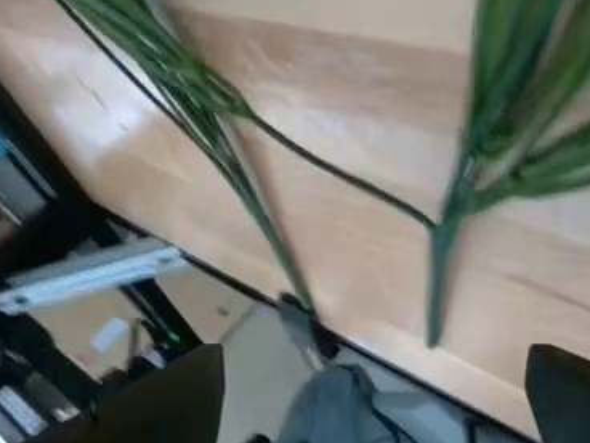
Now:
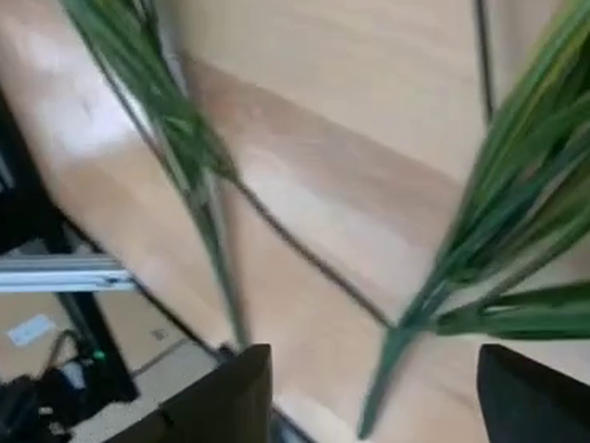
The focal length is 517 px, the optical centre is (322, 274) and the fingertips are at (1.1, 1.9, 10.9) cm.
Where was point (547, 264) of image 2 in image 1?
[564, 108]
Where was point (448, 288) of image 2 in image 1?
[477, 165]
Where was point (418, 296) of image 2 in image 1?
[452, 183]
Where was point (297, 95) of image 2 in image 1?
[288, 15]
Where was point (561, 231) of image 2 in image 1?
[572, 69]
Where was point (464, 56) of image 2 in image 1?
out of view
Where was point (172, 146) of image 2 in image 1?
[183, 104]
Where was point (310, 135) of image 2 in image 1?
[310, 54]
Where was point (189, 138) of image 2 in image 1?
[195, 84]
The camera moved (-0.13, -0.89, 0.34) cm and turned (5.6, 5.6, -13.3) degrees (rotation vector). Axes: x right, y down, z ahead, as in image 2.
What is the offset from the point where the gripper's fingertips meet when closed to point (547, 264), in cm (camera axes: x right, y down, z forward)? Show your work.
In image 1: (564, 108)
Lens distortion: small
Corrected for the turn = (564, 108) rotated by (-5.6, -5.6, 13.3) degrees = (525, 218)
Shift in y = 218 − 264 = -46 px
Pixels from centre = 218 − 274 = -56 px
Depth = (focal length × move down − pixels from centre × move ahead) ÷ shift = (517 × (-0.89) − (-56) × 0.34) ÷ (-46) = (-460.13 − (-19.04)) ÷ (-46) = -441.09 ÷ (-46) = 9.6 cm
Right of the camera = (x − centre x) × depth ÷ focal length = (547 − 322) × 9.6 ÷ 517 = 4.2 cm
Down from the camera = (y − centre y) × depth ÷ focal length = (264 − 274) × 9.6 ÷ 517 = -0.2 cm
From the fingertips = (right, down, depth) − fingertips = (4.2, -0.2, 9.6) − (1.1, 1.9, 10.9) = (3.1, -2.1, -1.3) cm
Between the fingers? no
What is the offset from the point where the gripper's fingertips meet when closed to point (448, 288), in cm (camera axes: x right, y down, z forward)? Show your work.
In image 1: (477, 165)
Lens distortion: small
Corrected for the turn = (477, 165) rotated by (-5.6, -5.6, 13.3) degrees = (436, 250)
Shift in y = 250 − 288 = -38 px
Pixels from centre = 250 − 274 = -24 px
Depth = (focal length × move down − pixels from centre × move ahead) ÷ shift = (517 × (-0.89) − (-24) × 0.34) ÷ (-38) = (-460.13 − (-8.16)) ÷ (-38) = -451.97 ÷ (-38) = 11.9 cm
Right of the camera = (x − centre x) × depth ÷ focal length = (448 − 322) × 11.9 ÷ 517 = 2.9 cm
Down from the camera = (y − centre y) × depth ÷ focal length = (288 − 274) × 11.9 ÷ 517 = 0.3 cm
From the fingertips = (right, down, depth) − fingertips = (2.9, 0.3, 11.9) − (1.1, 1.9, 10.9) = (1.8, -1.6, 1.0) cm
Between the fingers? maybe
